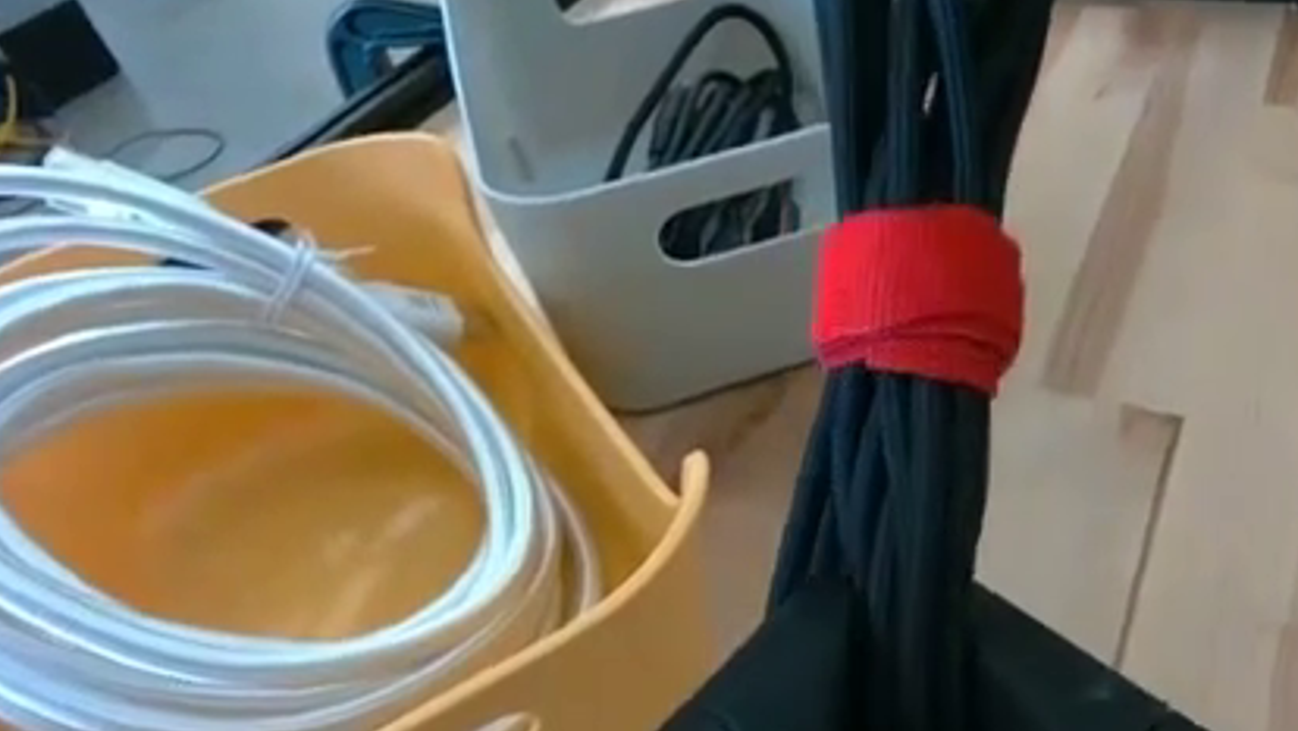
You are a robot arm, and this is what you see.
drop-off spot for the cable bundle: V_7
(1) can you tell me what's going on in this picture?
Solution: a black gripper is near a bundle of dark cables held by a red strap, with a yellow-orange bin of white cable and a grey bin of dark cable on a wooden surface.
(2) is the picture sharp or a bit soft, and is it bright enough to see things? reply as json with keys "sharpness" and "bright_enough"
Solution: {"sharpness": "a bit soft", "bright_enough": true}
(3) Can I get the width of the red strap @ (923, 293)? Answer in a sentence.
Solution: The estimated width of the red strap @ (923, 293) is 0.020 m.
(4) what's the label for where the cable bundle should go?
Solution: V_7
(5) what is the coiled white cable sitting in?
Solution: a yellow-orange bin
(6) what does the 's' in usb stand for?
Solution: serial
